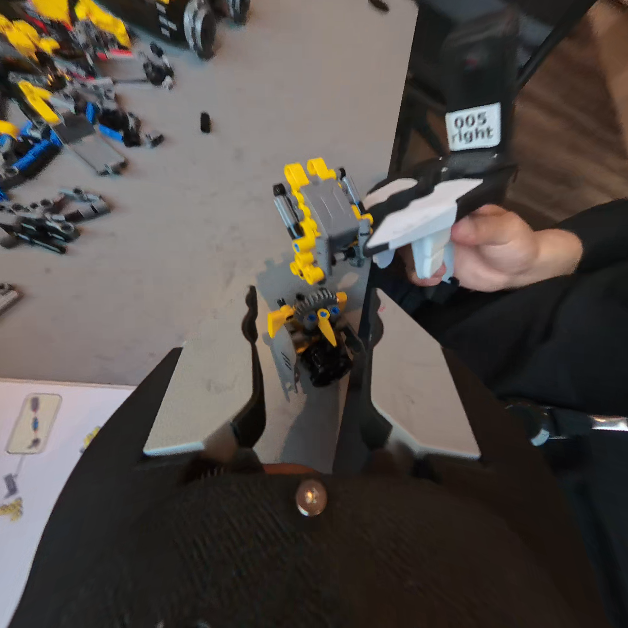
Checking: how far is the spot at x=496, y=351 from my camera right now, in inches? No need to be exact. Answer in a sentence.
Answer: From where the picture was taken, the spot at x=496, y=351 is about 9 inches away.
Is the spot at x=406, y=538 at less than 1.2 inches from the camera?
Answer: no
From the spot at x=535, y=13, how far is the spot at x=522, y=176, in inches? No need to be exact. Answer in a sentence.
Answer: The segment joining the spot at x=535, y=13 and the spot at x=522, y=176 has a length of 49 inches.
